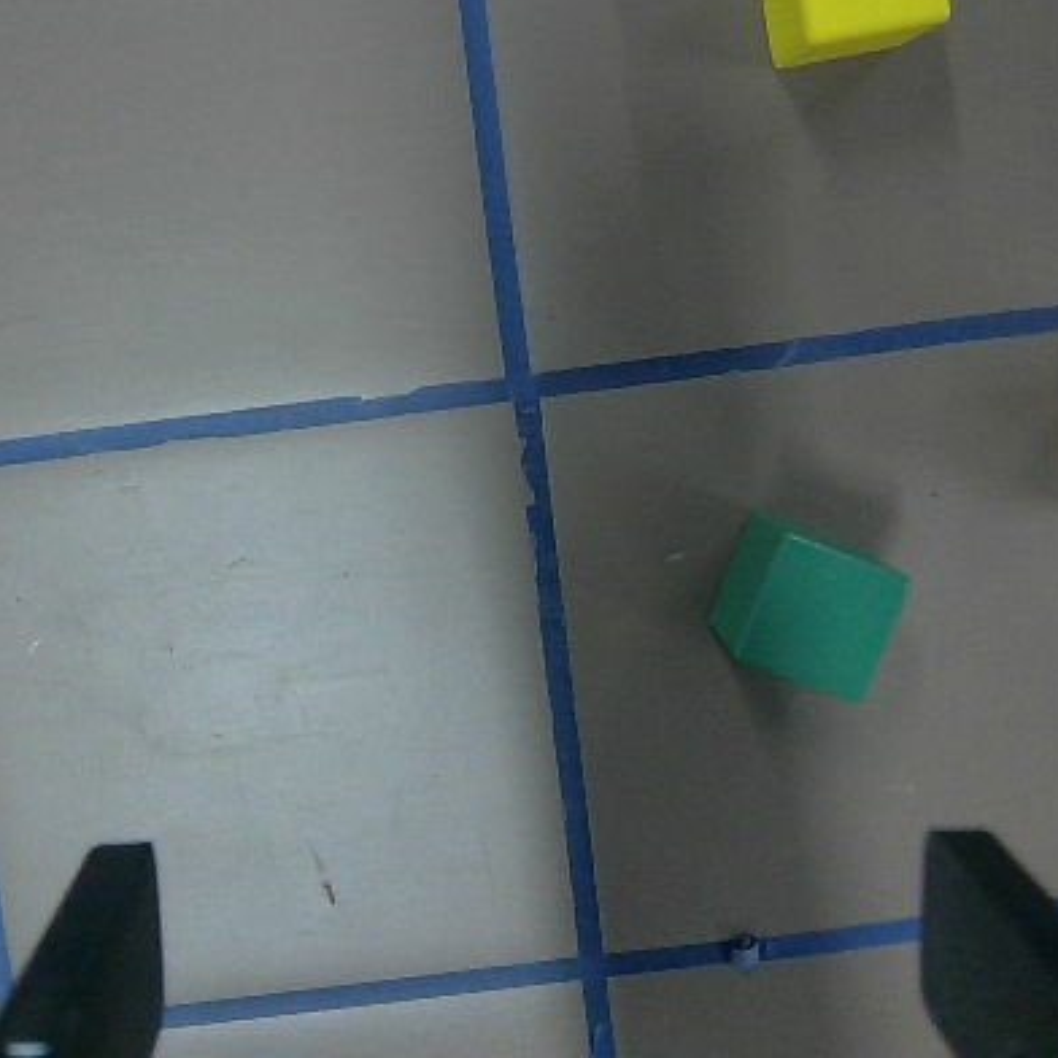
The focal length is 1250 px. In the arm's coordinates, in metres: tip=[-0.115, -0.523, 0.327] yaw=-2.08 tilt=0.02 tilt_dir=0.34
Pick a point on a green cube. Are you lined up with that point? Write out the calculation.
Green cube: at (808, 611)
Going straight down, the gripper lands at: (477, 481)
Offset right in the image ≈ 0.118 m
Offset up in the image ≈ -0.042 m
Image right, in the arm's axes = (cos(yaw), sin(yaw)) = (cos(-2.08), sin(-2.08)) = (-0.487, -0.873)
Image up, in the arm's axes = (-sin(yaw), cos(yaw)) = (0.873, -0.487)
Move = offset right × image right + offset up × image up = 0.118 × (-0.487, -0.873) + (-0.042) × (0.873, -0.487) = (-0.094, -0.083) m
New position = tip + move = (-0.115, -0.523) + (-0.094, -0.083) = (-0.209, -0.606) m
Length of the move = √((-0.094)² + (-0.083)²) = 0.125 m
Lined up (within 0.02 m)? 0.125 ≥ 0.02, so no
